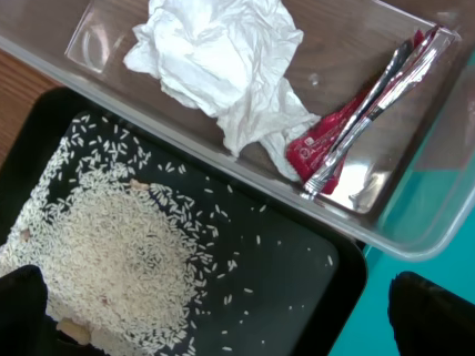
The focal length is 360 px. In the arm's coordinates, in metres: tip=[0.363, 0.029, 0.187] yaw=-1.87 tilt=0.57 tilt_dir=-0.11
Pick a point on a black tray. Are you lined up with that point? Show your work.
Black tray: at (299, 329)
Going straight down, the gripper lands at: (246, 226)
Error right in the picture ~ 0.040 m
Error up in the picture ~ -0.078 m
Picture right, in the arm's axes = (cos(yaw), sin(yaw)) = (cos(-1.87), sin(-1.87)) = (-0.295, -0.956)
Picture up, in the arm's axes = (-sin(yaw), cos(yaw)) = (0.956, -0.295)
Move = error right * picture right + error up * picture up = 0.040 * (-0.295, -0.956) + (-0.078) * (0.956, -0.295) = (-0.086, -0.015) m
New position = tip + move = (0.363, 0.029) + (-0.086, -0.015) = (0.277, 0.014) m
Distance to move = sqrt((-0.086)**2 + (-0.015)**2) = 0.087 m
Lined up (within 0.02 m)? 0.087 >= 0.02, so no
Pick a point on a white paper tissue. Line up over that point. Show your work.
White paper tissue: at (220, 37)
Going straight down, the gripper lands at: (246, 226)
Error right in the picture ~ -0.018 m
Error up in the picture ~ 0.141 m
Picture right, in the arm's axes = (cos(yaw), sin(yaw)) = (cos(-1.87), sin(-1.87)) = (-0.295, -0.956)
Picture up, in the arm's axes = (-sin(yaw), cos(yaw)) = (0.956, -0.295)
Move = error right * picture right + error up * picture up = -0.018 * (-0.295, -0.956) + 0.141 * (0.956, -0.295) = (0.140, -0.024) m
New position = tip + move = (0.363, 0.029) + (0.140, -0.024) = (0.503, 0.005) m
Distance to move = sqrt(0.140**2 + (-0.024)**2) = 0.142 m
Lined up before moving (within 0.02 m)? 0.142 >= 0.02, so no
